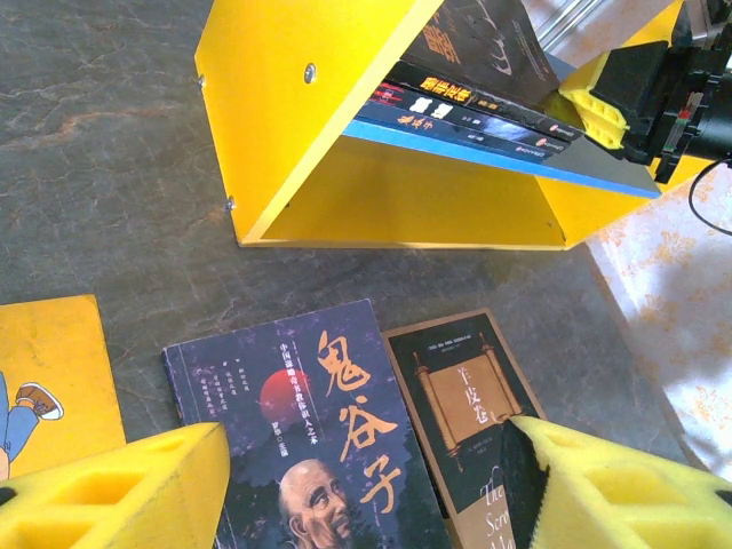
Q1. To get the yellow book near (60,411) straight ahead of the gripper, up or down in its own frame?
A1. It's down in the gripper's frame.

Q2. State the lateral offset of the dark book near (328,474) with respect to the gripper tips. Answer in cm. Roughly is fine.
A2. That's 2 cm left.

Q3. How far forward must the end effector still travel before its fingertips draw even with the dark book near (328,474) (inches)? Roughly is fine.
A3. Roughly 5 in.

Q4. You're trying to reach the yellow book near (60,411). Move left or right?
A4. My answer: left.

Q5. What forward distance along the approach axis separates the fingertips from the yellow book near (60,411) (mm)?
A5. 98 mm from the fingertips.

